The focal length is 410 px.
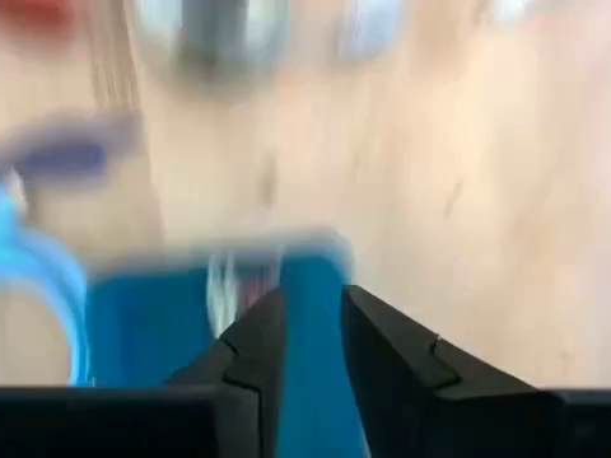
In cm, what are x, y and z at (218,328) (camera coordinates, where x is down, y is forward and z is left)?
(6.4, 25.6, 5.6)

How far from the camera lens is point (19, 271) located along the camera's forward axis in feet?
0.706

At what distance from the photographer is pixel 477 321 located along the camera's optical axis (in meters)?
0.300

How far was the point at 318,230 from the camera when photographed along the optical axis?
275mm

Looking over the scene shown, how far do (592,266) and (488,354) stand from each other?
10.8 centimetres

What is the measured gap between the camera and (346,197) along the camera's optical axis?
0.280 meters

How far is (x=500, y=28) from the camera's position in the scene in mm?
312

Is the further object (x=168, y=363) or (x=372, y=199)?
(x=372, y=199)

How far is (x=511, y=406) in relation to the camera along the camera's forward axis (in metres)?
0.043

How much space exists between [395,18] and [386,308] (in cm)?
26.6

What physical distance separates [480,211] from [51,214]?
0.945 feet

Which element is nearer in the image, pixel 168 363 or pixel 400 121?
pixel 168 363

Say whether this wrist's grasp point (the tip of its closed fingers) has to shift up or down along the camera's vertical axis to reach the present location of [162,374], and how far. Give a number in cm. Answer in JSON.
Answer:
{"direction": "down", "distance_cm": 7.2}

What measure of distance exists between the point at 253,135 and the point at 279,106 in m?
0.027

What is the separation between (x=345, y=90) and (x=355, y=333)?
22.6 centimetres

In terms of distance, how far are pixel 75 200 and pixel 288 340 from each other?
0.161 metres

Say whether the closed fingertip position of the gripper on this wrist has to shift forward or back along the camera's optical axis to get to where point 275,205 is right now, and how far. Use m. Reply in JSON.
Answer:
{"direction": "forward", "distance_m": 0.159}

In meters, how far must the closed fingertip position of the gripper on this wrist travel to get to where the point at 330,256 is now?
0.168

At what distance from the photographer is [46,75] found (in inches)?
9.37

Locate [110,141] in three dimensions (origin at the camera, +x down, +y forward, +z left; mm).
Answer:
(-55, 245, 123)

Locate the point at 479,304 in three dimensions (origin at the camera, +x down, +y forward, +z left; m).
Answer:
(0.054, 0.301, -0.123)

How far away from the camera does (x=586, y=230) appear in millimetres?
323

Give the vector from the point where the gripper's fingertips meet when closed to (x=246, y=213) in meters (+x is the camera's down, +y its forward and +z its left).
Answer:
(-0.029, 0.154, 0.041)

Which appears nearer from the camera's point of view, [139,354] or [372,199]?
[139,354]

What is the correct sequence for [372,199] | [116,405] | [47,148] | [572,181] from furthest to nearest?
[572,181] > [372,199] > [47,148] > [116,405]

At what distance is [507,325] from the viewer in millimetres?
305

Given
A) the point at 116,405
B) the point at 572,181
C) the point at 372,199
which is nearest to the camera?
the point at 116,405
